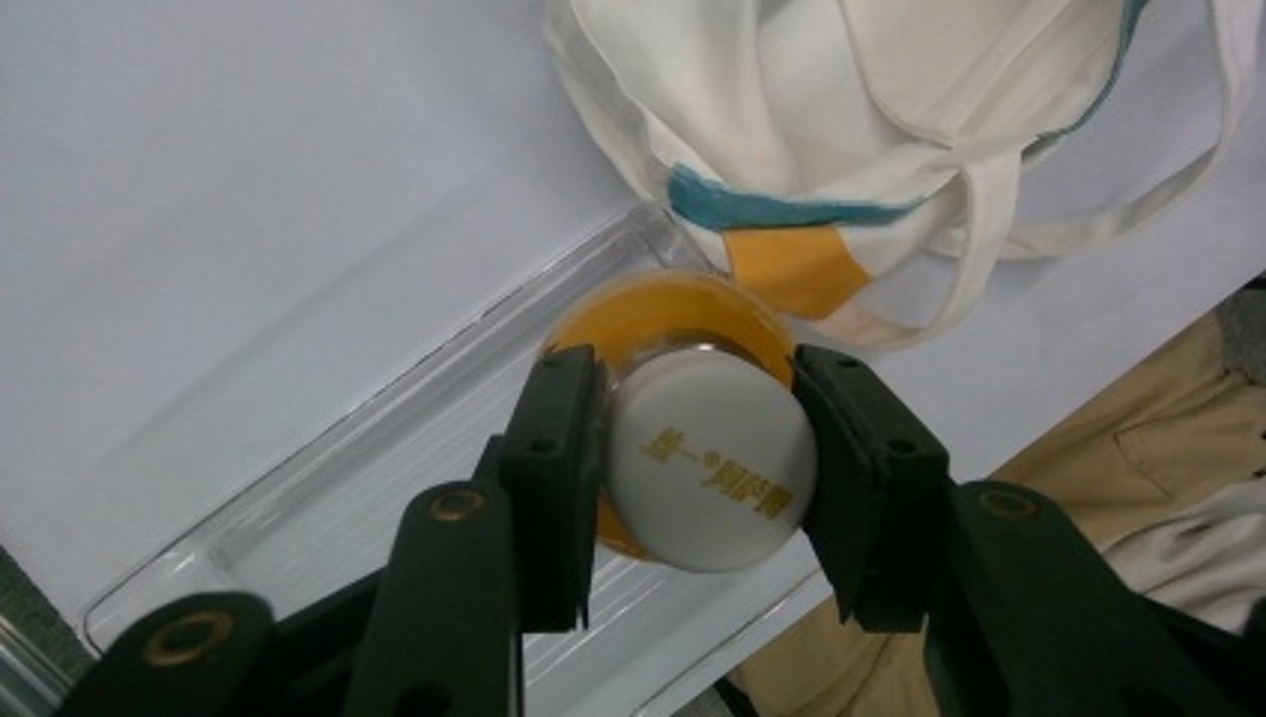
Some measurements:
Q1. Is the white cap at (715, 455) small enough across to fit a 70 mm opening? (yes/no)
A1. yes

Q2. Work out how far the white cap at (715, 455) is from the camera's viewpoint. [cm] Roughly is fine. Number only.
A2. 9

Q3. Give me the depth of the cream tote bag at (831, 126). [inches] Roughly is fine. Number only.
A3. 12

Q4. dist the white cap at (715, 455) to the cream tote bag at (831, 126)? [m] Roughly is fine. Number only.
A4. 0.27

